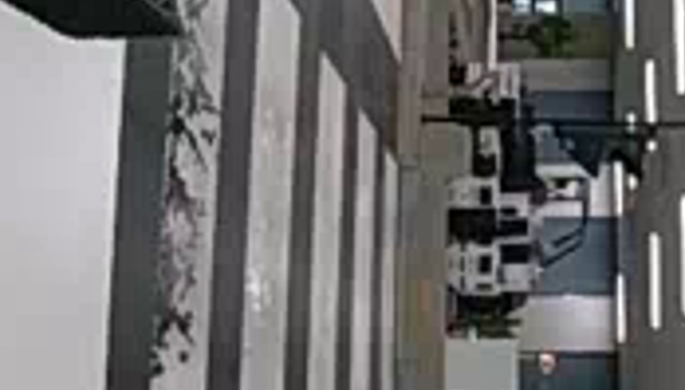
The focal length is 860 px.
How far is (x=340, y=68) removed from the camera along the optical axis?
4.856 meters

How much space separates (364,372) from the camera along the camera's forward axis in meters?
5.352

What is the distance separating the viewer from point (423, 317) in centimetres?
724.8

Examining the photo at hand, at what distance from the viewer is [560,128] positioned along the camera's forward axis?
6647 mm

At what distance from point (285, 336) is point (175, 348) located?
3.728ft

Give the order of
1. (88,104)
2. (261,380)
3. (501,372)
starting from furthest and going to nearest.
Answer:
1. (501,372)
2. (261,380)
3. (88,104)

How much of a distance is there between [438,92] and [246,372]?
4553 mm

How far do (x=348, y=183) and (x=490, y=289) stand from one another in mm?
4807

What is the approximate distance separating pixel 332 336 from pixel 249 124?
61.99 inches

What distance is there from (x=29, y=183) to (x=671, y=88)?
9.771m

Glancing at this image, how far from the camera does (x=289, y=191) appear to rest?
3.846 metres

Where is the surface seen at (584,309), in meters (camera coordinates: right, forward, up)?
(4.027, 13.762, -1.898)

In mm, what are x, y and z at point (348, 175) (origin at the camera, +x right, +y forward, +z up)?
(50, 4961, 108)

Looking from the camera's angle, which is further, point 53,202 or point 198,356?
point 198,356

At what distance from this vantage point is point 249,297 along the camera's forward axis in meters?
3.318

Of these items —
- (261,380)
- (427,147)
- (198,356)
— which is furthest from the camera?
(427,147)

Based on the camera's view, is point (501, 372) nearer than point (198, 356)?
No

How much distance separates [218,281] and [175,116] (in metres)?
0.628

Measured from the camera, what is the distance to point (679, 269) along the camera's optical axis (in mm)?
8796

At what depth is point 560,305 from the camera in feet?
45.623

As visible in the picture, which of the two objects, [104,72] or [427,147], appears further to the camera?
[427,147]

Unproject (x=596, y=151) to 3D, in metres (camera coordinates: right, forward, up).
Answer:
(2.009, 6.590, 0.348)

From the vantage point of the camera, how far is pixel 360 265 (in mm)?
5230
